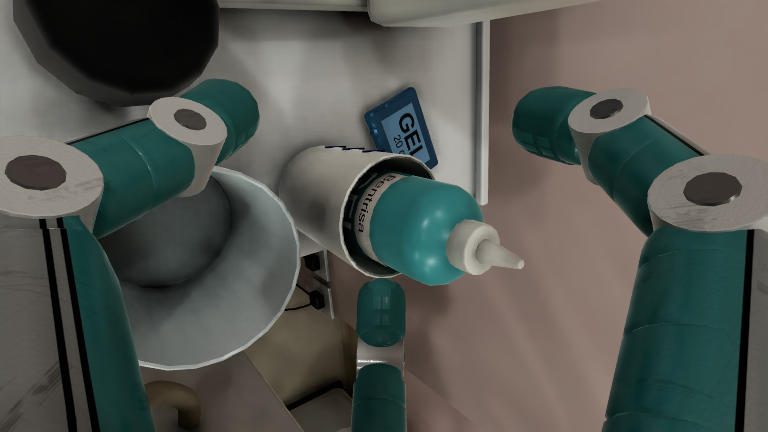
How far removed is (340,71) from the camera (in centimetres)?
30.7

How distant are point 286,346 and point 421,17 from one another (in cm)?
129.1

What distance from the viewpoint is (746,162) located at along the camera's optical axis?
0.07 metres

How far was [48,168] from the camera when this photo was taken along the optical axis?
67 millimetres

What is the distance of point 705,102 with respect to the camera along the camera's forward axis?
13.64 inches

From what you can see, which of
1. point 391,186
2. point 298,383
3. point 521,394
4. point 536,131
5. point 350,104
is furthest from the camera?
point 298,383

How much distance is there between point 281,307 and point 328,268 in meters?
0.79

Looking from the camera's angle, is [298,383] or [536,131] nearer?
[536,131]

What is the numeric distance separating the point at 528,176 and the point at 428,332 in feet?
1.15

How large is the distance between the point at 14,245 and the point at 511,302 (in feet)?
1.84

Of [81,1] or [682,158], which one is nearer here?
[682,158]

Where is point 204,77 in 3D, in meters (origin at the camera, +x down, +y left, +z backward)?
(-0.081, 0.105, -0.256)

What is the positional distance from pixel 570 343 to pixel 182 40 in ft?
1.63

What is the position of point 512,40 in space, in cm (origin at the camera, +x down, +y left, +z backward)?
(-19.1, -14.0, -47.5)

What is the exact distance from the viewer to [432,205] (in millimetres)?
200

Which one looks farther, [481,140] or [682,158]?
[481,140]

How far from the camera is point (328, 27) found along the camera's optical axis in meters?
0.29

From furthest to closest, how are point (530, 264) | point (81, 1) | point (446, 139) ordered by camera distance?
point (530, 264) > point (446, 139) > point (81, 1)

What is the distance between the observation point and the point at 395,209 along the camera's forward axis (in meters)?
0.21

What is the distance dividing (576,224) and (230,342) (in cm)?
37.9

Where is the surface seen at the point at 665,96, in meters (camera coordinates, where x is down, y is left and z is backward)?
(-0.101, -0.237, -0.368)

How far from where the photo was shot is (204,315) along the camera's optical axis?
237 mm

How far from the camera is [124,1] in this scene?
14.9 centimetres
